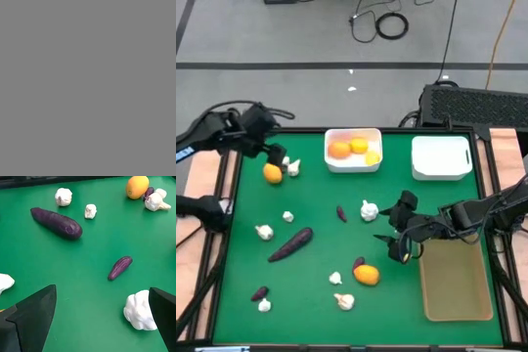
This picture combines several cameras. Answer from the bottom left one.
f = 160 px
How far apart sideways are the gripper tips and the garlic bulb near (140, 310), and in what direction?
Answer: Right by 58 mm.
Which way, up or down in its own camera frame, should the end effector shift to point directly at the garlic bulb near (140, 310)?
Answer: Down.
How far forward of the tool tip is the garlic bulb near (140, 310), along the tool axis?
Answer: About 84 mm.
